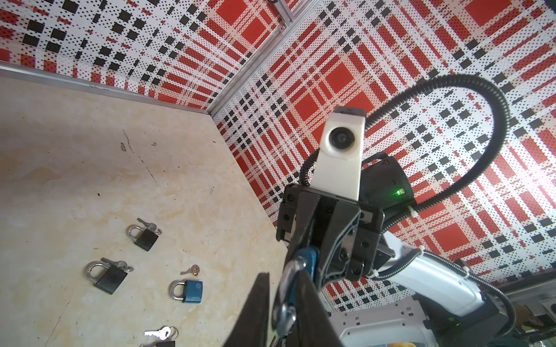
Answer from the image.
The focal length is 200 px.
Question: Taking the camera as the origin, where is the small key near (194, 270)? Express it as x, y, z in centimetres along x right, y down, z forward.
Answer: (-19.2, 20.2, 42.8)

